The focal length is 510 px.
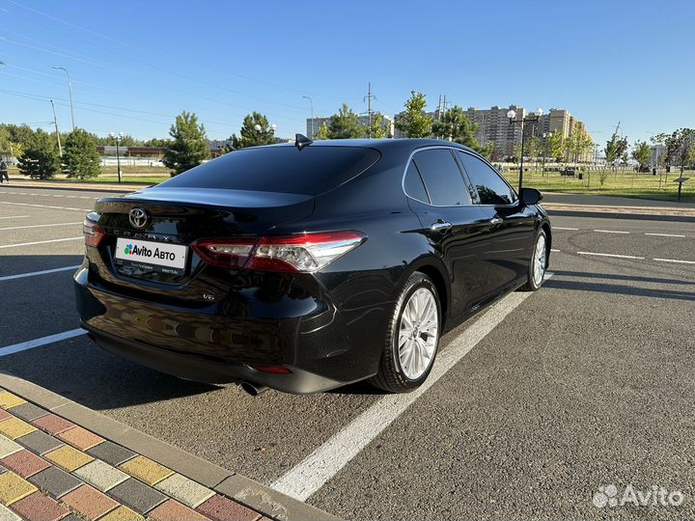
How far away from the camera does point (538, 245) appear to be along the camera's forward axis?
557cm

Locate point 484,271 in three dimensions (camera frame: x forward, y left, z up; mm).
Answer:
(4020, -1079, -88)

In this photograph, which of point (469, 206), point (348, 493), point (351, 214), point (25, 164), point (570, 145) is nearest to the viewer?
point (348, 493)

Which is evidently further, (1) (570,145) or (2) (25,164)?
(1) (570,145)

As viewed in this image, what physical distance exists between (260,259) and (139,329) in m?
0.87

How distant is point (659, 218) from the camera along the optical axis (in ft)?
44.9

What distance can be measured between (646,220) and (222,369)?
564 inches

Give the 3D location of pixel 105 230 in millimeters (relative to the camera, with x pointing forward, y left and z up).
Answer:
(2902, 1379, 173)

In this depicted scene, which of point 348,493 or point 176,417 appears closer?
point 348,493

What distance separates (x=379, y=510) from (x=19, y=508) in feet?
4.80

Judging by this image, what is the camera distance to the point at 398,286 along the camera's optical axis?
2.85 meters

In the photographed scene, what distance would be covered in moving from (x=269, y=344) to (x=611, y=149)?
2056 inches

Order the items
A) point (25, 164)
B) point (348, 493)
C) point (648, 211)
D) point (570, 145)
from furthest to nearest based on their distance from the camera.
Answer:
point (570, 145)
point (25, 164)
point (648, 211)
point (348, 493)

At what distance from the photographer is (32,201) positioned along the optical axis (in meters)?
19.6

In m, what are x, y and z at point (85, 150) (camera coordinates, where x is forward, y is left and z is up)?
(45.47, 23.42, 9.88)

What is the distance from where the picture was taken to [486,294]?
163 inches

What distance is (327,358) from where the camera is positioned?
2.51 meters

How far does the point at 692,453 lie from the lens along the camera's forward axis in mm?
2518

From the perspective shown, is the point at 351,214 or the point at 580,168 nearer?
the point at 351,214

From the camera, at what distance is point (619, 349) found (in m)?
3.96

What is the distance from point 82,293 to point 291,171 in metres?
1.45

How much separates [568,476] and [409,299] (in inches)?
47.2

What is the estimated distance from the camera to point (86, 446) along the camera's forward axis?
8.21 ft
